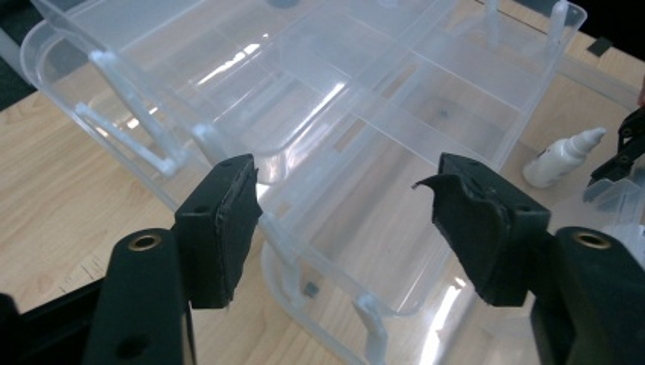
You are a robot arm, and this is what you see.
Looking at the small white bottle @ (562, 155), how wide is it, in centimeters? 2.7 cm
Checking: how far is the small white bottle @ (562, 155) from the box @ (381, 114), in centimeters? 17.9 cm
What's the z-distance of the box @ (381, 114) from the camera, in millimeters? 374 mm
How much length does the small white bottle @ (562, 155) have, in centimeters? 8.4 cm
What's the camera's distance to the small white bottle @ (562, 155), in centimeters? 30.5 cm
